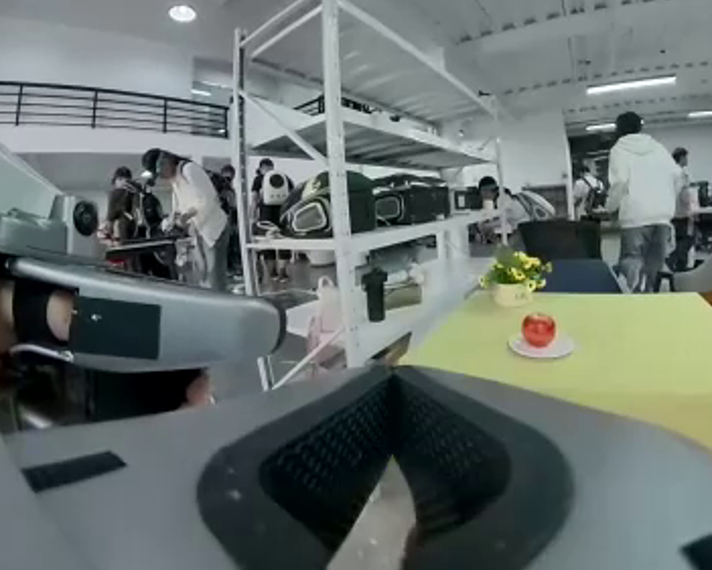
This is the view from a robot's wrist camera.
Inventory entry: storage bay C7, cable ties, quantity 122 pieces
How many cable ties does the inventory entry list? The entry lists 122 cable ties.
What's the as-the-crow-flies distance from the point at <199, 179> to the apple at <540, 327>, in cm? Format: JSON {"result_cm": 241}
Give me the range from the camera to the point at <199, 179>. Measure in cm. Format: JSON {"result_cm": 216}
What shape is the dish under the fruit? Round
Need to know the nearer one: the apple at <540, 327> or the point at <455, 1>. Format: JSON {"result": "apple at <540, 327>"}
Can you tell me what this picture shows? A busy indoor workspace with several people, tall metal shelves holding bags, and a yellow-green table with a red apple on a plate and a pot of yellow flowers, seen past a grey gripper.
